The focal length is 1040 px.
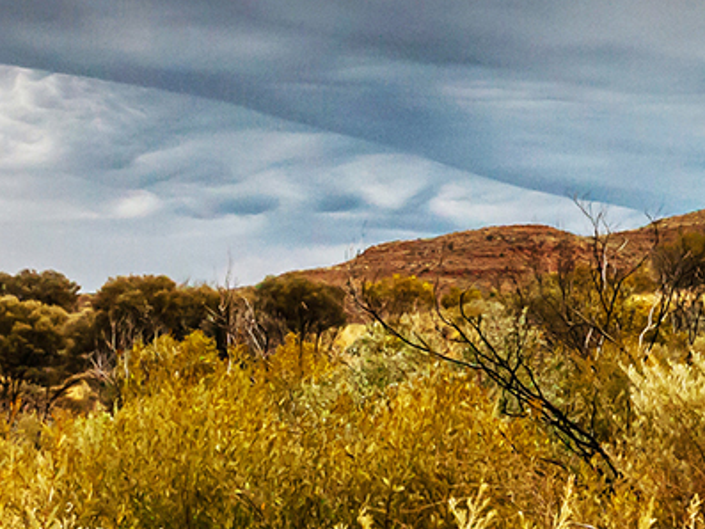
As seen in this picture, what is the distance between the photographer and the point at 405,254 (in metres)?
51.9

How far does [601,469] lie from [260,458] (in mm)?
1949

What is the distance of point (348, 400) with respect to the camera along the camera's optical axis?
7145 mm

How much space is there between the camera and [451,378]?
24.8ft

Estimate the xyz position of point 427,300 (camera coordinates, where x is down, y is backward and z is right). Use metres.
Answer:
(1.03, -29.84, 2.18)

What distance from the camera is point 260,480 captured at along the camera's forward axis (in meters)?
6.36

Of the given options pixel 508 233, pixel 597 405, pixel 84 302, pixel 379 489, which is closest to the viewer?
pixel 379 489

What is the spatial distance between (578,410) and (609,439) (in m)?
0.62

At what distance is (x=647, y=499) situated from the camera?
188 inches

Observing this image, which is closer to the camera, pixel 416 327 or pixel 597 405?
pixel 597 405

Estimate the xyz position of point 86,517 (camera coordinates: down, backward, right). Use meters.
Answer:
(1.40, -6.62, -1.40)

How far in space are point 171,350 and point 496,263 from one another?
29.7 m

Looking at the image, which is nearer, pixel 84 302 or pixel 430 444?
pixel 430 444

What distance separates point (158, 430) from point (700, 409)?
11.4ft

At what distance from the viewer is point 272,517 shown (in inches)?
244

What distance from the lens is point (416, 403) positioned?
22.2ft

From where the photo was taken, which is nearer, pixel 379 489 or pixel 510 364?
pixel 379 489

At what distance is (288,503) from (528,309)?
7521 millimetres

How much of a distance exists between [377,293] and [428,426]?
75.1 ft

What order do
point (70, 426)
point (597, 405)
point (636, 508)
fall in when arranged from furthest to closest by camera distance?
1. point (70, 426)
2. point (597, 405)
3. point (636, 508)

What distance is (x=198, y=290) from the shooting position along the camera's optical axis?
36.7 meters

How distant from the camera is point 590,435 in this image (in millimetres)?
6528

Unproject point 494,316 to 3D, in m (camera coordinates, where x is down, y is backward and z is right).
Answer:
(0.76, -14.85, 2.03)
